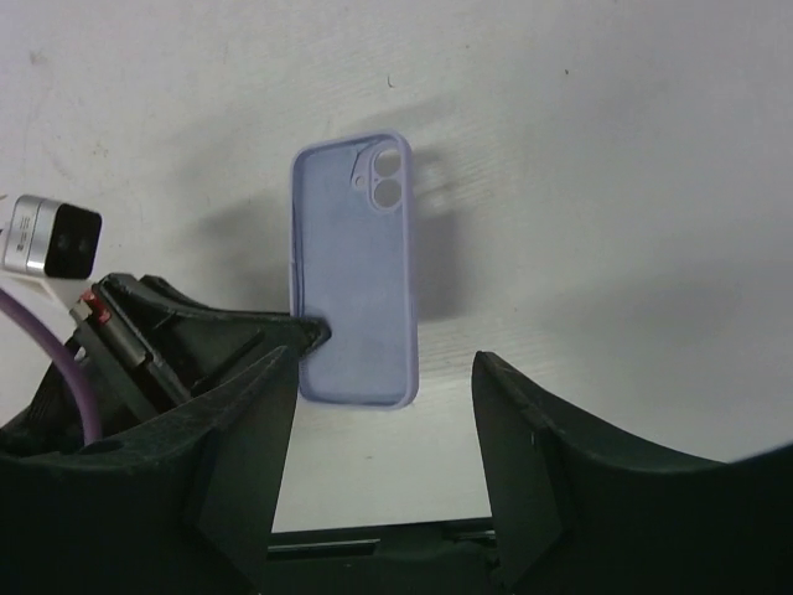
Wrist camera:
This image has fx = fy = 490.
side shift to align with the lavender case near (x=351, y=279):
left 2.1 centimeters
axial distance tip to the lavender case near (x=351, y=279):
10.2 centimeters
